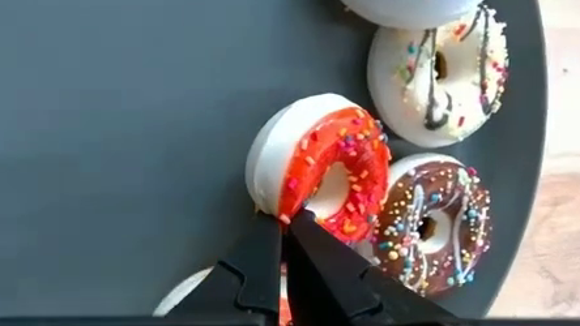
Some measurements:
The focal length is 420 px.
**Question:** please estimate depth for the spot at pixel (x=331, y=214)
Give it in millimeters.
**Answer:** I'd estimate 121 mm.

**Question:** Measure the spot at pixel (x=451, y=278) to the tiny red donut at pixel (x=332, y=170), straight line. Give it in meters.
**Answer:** Best guess: 0.062 m.

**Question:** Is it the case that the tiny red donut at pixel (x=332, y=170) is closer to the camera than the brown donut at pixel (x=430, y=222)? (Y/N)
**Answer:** Y

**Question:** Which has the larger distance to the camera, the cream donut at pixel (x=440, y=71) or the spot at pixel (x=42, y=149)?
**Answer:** The cream donut at pixel (x=440, y=71), I'd say.

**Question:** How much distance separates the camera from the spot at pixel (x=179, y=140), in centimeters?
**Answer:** 11.4 cm from the camera.

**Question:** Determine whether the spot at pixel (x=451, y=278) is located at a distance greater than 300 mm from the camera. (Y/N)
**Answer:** N

